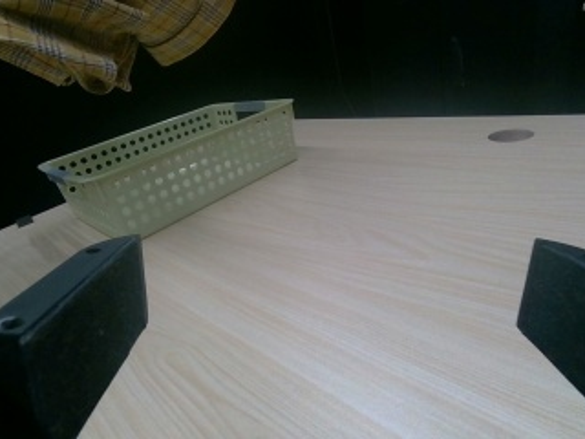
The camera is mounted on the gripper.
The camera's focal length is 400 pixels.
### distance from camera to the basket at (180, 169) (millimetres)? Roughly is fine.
The camera is 451mm from the basket at (180, 169).

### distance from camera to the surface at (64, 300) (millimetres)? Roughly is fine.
The camera is 65mm from the surface at (64, 300).

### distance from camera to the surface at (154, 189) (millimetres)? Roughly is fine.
The camera is 434mm from the surface at (154, 189).

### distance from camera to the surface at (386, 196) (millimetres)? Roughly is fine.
The camera is 403mm from the surface at (386, 196).

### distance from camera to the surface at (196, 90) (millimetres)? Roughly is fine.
The camera is 996mm from the surface at (196, 90).

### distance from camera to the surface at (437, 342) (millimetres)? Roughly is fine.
The camera is 218mm from the surface at (437, 342).

